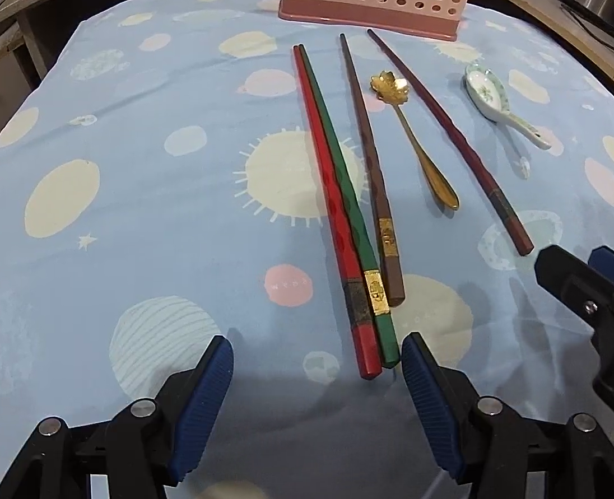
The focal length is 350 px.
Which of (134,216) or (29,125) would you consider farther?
(29,125)

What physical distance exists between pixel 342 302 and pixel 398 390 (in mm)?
42

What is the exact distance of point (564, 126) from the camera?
22.9 cm

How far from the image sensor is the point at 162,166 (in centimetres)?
16.9

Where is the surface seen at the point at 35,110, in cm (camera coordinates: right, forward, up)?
(-22.1, 19.8, 11.2)

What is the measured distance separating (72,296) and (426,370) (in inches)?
5.78

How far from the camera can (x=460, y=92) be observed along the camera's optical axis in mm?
229

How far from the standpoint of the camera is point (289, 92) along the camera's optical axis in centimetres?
20.7

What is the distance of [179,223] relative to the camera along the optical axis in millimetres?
152

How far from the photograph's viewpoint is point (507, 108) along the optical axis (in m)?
0.220

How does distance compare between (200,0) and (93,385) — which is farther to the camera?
(200,0)

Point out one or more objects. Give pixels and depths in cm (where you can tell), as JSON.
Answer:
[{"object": "white ceramic soup spoon", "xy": [499, 104]}, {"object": "green chopstick", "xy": [350, 198], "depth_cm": 16.1}, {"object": "brown chopstick", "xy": [370, 160], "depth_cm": 17.5}, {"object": "gold metal spoon", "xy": [412, 137], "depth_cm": 19.4}, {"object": "dark red chopstick", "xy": [458, 140], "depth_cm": 19.3}]

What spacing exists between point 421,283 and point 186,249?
10.4cm

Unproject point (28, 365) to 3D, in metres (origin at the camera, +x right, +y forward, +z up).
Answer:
(-0.125, 0.111, -0.052)

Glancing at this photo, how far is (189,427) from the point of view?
0.248 feet

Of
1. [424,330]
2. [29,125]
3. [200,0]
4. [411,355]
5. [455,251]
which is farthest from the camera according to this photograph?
[200,0]

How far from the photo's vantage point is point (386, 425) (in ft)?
0.375

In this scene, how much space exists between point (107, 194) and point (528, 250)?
0.222 m
